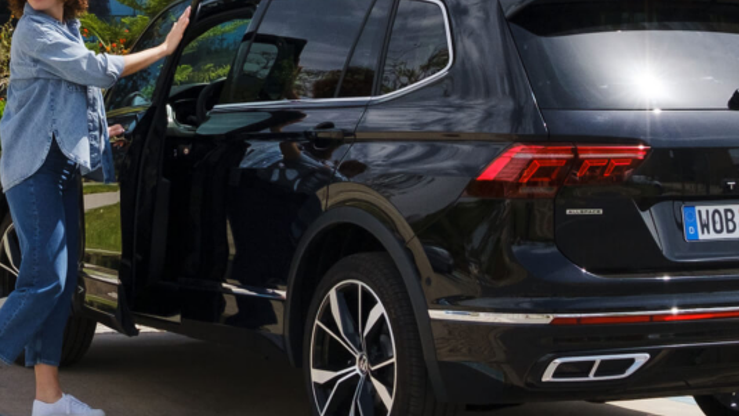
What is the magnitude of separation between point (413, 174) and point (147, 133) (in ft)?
5.84

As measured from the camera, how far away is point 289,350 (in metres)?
5.32

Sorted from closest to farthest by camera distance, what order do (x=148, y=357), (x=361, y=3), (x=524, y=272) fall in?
(x=524, y=272) < (x=361, y=3) < (x=148, y=357)

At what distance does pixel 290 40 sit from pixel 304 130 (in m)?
0.53

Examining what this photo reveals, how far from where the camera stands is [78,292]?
21.7 feet

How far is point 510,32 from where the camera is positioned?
4.72m

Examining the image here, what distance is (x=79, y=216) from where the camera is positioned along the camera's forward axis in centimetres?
604

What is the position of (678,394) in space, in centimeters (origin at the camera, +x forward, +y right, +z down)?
(460, 97, 58)

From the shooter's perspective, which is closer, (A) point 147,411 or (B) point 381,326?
(B) point 381,326

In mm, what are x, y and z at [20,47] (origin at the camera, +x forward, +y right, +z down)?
(5818, -1373, -630)

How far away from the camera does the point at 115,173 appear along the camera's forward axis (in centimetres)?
635

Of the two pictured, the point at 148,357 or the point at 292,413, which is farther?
the point at 148,357

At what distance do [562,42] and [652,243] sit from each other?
2.34ft

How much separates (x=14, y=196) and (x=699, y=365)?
279 cm

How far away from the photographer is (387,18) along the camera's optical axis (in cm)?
527

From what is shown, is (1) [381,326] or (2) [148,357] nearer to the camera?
(1) [381,326]

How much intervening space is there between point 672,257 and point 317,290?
4.28 ft

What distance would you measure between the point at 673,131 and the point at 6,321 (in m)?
2.80

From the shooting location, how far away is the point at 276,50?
5715mm

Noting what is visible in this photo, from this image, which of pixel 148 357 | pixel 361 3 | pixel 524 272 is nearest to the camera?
pixel 524 272

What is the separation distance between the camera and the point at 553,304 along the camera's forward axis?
4385 millimetres

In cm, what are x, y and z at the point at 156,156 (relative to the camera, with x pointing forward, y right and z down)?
(606, -87, -21)

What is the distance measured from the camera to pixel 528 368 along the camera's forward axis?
173 inches
